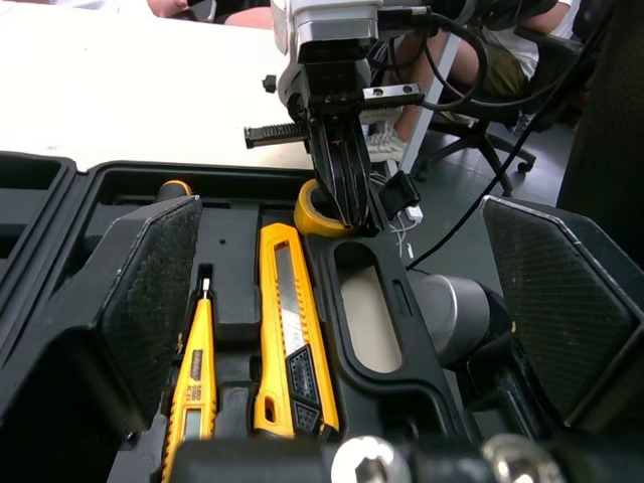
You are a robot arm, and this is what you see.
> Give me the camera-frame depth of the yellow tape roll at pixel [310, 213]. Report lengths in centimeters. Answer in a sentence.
Along the camera's viewing axis, the yellow tape roll at pixel [310, 213] is 25.0 centimeters out.
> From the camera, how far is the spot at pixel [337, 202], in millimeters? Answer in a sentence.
From the viewpoint of this photo, the spot at pixel [337, 202] is 243 millimeters away.
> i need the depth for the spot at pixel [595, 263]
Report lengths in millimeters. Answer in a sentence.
The camera sees the spot at pixel [595, 263] at a depth of 63 millimeters.
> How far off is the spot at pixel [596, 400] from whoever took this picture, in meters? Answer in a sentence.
The estimated depth of the spot at pixel [596, 400] from the camera is 0.063 meters.
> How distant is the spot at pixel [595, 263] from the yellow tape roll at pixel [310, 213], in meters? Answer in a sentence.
From the yellow tape roll at pixel [310, 213] to the spot at pixel [595, 263] it is 0.195 meters.
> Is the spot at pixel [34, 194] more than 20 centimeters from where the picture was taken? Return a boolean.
true
